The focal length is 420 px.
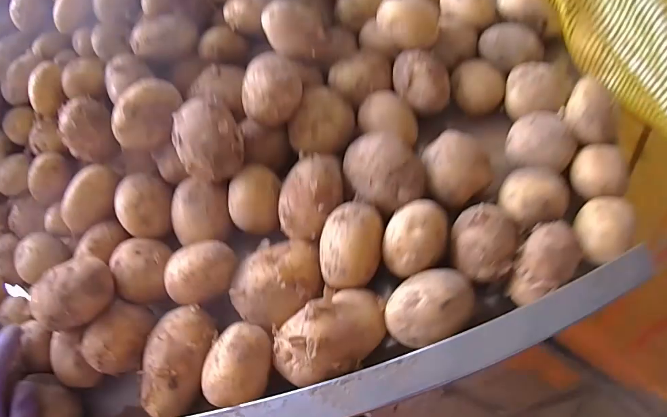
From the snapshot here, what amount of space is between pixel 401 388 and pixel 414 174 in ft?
0.48

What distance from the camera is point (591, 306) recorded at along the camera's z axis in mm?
241

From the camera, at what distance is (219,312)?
320 mm

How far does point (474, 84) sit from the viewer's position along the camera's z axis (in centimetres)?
34.5

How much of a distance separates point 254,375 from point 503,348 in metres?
0.16

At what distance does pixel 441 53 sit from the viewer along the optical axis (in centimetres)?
36.0

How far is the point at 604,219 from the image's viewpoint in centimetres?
25.9

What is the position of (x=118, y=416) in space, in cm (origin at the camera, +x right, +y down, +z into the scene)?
(-17.8, 18.0, 29.2)

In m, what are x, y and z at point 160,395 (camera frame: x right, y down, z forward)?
(-0.120, 0.134, 0.259)

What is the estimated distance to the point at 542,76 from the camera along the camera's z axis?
12.64 inches

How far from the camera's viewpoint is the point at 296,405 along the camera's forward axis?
231mm

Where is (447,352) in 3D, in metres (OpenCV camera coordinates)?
(0.070, 0.084, 0.234)

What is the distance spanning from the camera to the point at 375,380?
0.23 m

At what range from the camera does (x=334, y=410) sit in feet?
0.75
